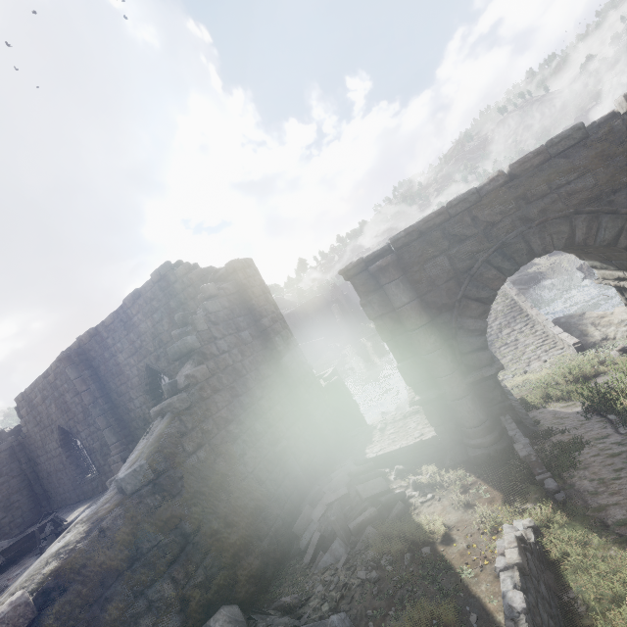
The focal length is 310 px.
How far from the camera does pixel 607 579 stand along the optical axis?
3479 millimetres

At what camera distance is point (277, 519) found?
747 cm

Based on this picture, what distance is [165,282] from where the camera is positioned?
11.9 m

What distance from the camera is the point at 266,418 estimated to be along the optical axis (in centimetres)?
891

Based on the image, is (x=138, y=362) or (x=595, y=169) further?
(x=138, y=362)

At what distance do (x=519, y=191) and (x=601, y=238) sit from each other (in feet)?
5.97

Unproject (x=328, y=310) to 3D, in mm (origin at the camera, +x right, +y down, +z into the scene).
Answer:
(2514, -568, 51906)

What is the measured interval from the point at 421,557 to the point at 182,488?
4.51 meters

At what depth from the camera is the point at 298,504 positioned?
8.34 metres

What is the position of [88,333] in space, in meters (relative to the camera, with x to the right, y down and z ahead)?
(-10.04, 0.90, 13.99)

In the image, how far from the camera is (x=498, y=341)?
55.3 ft

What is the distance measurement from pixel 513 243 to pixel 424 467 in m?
5.69

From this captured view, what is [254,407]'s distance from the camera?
872 cm

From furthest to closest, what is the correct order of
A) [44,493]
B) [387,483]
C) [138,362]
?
[44,493] → [138,362] → [387,483]

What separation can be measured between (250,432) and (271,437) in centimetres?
81

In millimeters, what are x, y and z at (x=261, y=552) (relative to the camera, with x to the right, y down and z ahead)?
(-1141, 5193, 6824)

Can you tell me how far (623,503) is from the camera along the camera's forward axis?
4297 millimetres

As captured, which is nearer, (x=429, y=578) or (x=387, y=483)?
(x=429, y=578)

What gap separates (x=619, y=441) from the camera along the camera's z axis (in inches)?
220

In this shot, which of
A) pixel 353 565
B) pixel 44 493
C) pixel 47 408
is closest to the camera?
pixel 353 565

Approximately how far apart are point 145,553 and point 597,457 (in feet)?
25.7

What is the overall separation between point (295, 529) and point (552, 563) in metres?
5.24
